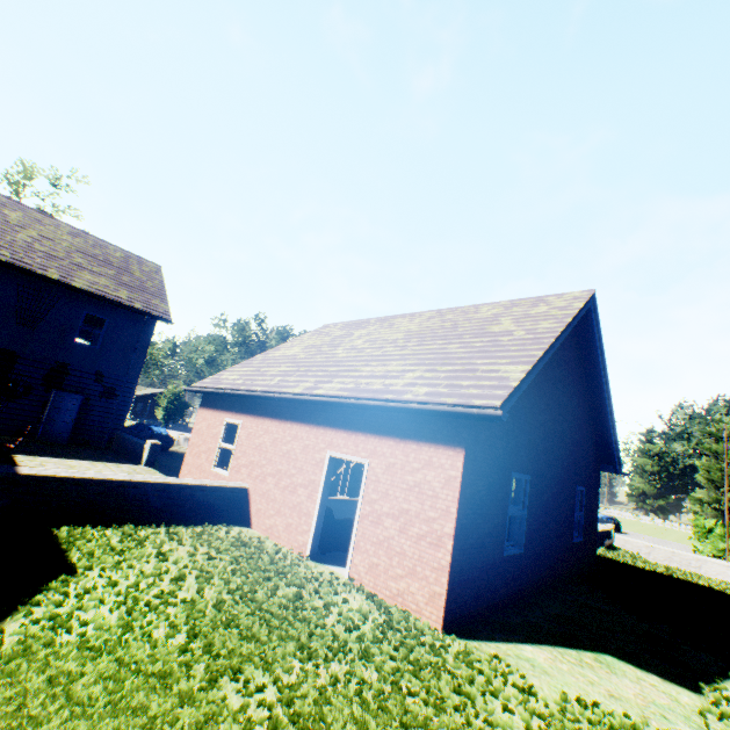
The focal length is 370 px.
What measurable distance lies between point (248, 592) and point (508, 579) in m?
5.02

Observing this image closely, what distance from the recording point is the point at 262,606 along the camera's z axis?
16.8 feet

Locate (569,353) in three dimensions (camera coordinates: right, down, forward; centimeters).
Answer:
(582, -31, 1057)

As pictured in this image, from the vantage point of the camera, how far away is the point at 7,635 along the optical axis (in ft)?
11.7

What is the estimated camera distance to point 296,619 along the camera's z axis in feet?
16.1

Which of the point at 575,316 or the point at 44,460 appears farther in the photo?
the point at 44,460

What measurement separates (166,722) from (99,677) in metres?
0.85

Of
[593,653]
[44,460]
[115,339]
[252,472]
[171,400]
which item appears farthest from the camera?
[171,400]

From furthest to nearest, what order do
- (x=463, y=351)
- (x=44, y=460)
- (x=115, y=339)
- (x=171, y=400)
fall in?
1. (x=171, y=400)
2. (x=115, y=339)
3. (x=44, y=460)
4. (x=463, y=351)

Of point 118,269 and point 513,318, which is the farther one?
point 118,269

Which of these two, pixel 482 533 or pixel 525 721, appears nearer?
pixel 525 721

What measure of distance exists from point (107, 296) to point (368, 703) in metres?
20.2

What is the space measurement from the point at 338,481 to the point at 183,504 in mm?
9894

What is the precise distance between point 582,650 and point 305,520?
5.27m

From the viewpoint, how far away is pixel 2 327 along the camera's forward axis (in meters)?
15.4

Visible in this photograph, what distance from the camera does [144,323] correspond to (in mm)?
19068

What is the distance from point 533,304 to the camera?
1072cm

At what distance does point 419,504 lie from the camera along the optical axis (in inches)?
249

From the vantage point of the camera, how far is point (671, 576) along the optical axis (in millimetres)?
13094

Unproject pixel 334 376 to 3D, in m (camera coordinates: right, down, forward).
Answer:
(-0.76, 0.31, 9.47)

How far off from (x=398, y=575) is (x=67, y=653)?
4417 mm

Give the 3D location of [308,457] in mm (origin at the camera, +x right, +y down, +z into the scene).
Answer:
(-1303, 2152, 8540)

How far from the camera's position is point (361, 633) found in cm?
488
